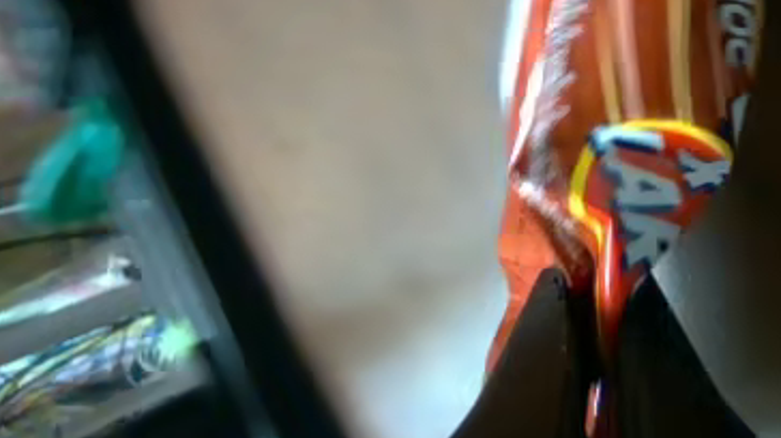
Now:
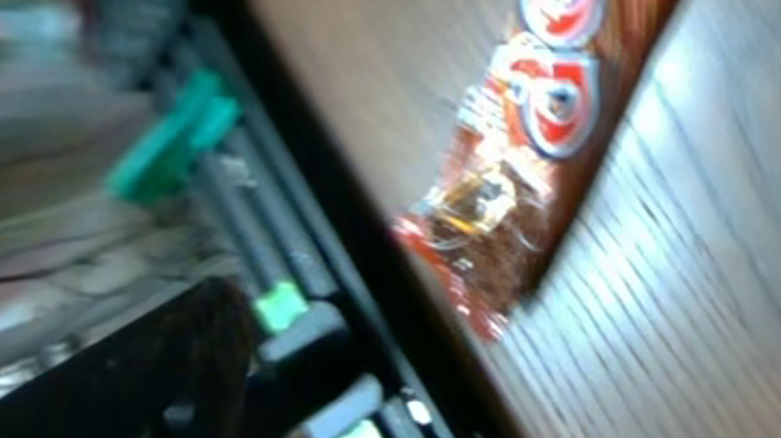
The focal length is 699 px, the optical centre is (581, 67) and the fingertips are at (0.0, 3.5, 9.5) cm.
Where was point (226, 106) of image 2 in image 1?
[112, 133]
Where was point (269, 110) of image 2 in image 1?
[146, 137]
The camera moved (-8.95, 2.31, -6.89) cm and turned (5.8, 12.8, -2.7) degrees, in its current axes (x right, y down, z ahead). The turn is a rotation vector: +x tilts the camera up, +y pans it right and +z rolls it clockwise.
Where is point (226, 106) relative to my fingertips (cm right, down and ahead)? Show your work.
Match in image 1: (112, 133)
Lens distortion: small
With the camera's turn undone = (112, 133) rotated by (-5.8, -12.8, 2.7) degrees = (-176, 196)
Parallax in x = -176 - 226 = -402 px
Pixels from centre = -176 - 581 = -757 px
Depth = (focal length * move right - pixels from centre * move ahead) / parallax = (699 * (-8.95) - (-757) * (-6.89)) / (-402) = (-6256.05 - 5215.73) / (-402) = -11471.78 / (-402) = 28.5 cm
Right of the camera ≈ -14.6 cm
Down from the camera ≈ 1.6 cm
Offset = (right, down, depth) - fingertips = (-14.6, 1.6, 28.5) - (0.0, 3.5, 9.5) = (-14.6, -1.9, 19.0) cm
Between the fingers? no
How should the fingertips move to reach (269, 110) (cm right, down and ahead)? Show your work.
Match in image 1: (146, 137)
Lens distortion: small
With the camera's turn undone = (146, 137) rotated by (-5.8, -12.8, 2.7) degrees = (-126, 202)
Parallax in x = -126 - 269 = -395 px
Pixels from centre = -126 - 581 = -707 px
Depth = (focal length * move right - pixels from centre * move ahead) / parallax = (699 * (-8.95) - (-707) * (-6.89)) / (-395) = (-6256.05 - 4871.23) / (-395) = -11127.28 / (-395) = 28.2 cm
Right of the camera = (x - centre x) * depth / focal length = (269 - 581) * 28.2 / 699 = -12.6 cm
Down from the camera = (y - centre y) * depth / focal length = (110 - 67) * 28.2 / 699 = 1.7 cm
Offset = (right, down, depth) - fingertips = (-12.6, 1.7, 28.2) - (0.0, 3.5, 9.5) = (-12.6, -1.8, 18.7) cm
Between the fingers? no
